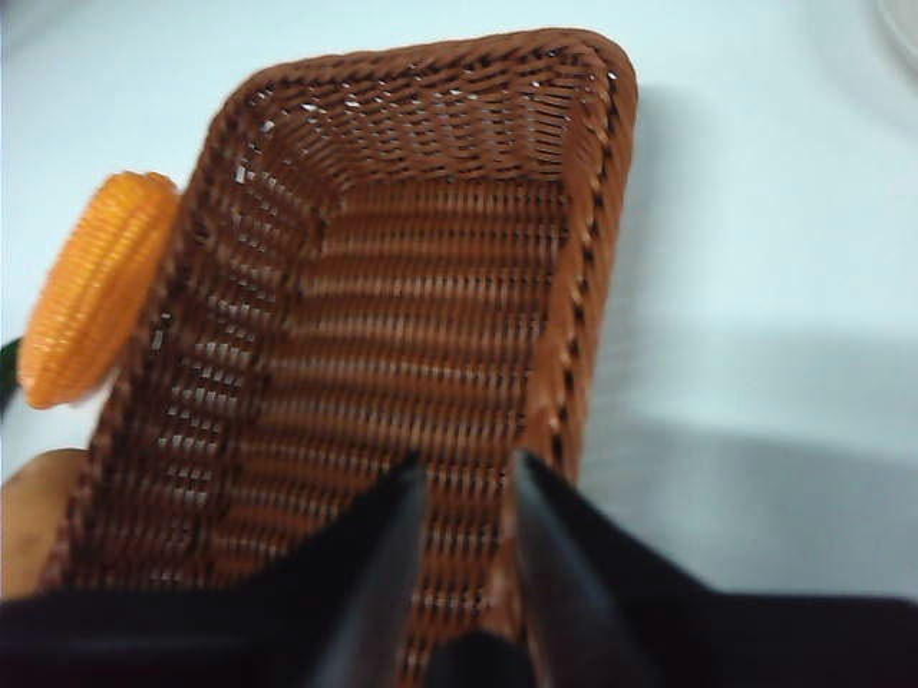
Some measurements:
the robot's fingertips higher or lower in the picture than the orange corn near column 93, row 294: lower
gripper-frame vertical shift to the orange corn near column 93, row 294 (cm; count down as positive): 2.1
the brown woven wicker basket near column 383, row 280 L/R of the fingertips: left
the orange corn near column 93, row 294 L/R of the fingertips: left
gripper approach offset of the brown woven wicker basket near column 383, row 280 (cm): 17.7
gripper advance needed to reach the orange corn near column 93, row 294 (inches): 7.5
